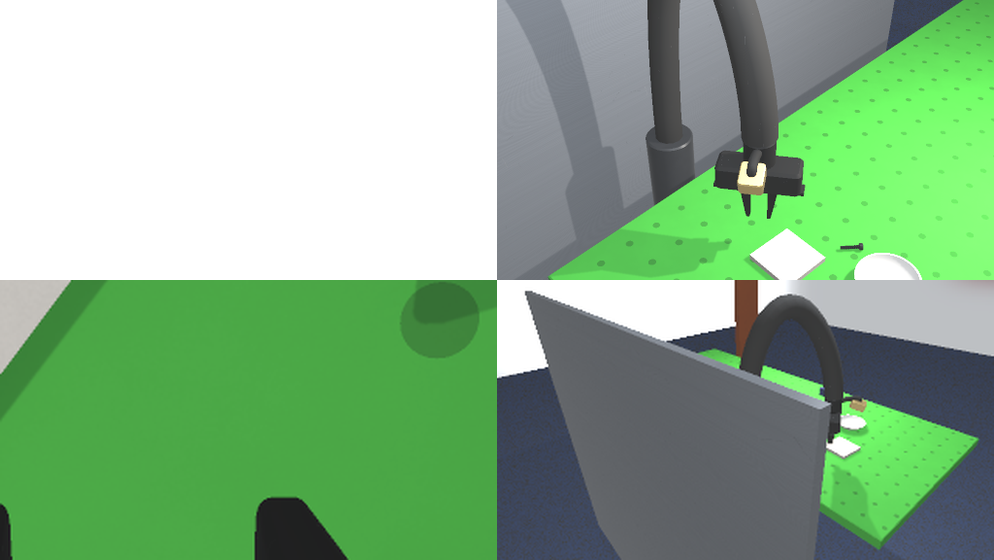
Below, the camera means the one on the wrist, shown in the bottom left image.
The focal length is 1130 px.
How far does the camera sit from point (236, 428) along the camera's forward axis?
17.9 centimetres

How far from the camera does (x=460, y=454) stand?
0.184 meters

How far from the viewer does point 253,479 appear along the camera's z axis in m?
0.182

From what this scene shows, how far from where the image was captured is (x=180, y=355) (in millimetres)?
174

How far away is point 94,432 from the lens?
0.177 m
